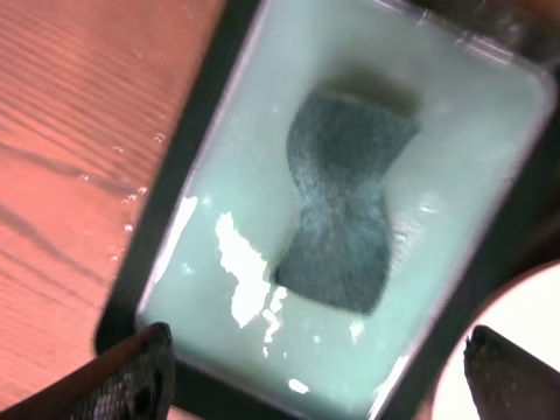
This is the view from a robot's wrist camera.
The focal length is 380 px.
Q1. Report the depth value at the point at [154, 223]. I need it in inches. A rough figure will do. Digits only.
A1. 10

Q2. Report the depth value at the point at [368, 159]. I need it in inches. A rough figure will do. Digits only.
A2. 8

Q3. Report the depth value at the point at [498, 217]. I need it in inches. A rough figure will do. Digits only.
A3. 9

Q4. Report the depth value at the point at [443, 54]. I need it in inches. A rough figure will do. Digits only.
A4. 8

